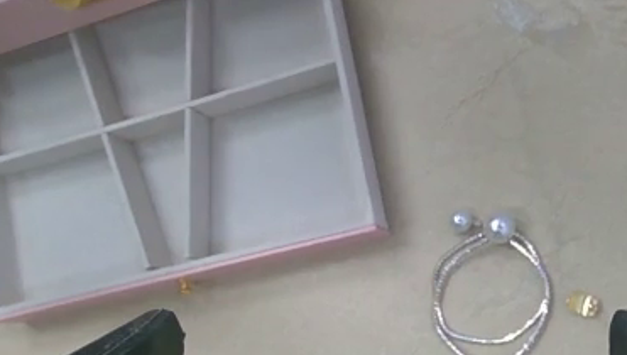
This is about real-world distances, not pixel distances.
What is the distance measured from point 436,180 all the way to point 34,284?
0.236 meters

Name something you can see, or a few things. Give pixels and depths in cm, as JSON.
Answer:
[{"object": "gold stud", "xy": [583, 305], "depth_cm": 32.9}]

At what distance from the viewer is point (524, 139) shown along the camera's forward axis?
359 millimetres

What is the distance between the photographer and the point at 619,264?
331 millimetres

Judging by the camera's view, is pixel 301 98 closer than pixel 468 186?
No

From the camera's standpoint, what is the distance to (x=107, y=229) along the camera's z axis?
422 mm

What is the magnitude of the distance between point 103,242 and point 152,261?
4.7 centimetres

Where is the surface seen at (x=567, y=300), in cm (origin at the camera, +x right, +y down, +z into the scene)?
(12.1, 5.8, 33.5)

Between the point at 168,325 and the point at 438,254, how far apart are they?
23.5cm

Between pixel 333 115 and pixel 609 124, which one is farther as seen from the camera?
pixel 333 115

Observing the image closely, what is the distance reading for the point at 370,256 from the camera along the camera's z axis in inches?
14.66

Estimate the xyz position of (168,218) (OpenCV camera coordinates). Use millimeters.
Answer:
(-78, 23, 411)

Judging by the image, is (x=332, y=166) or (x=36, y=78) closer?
(x=332, y=166)

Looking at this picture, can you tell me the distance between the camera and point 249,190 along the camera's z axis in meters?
0.395

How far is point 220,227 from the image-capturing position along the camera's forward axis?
39.9 centimetres

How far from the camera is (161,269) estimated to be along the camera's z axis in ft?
1.255

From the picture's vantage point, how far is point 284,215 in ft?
1.266

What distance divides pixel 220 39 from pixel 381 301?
167 mm
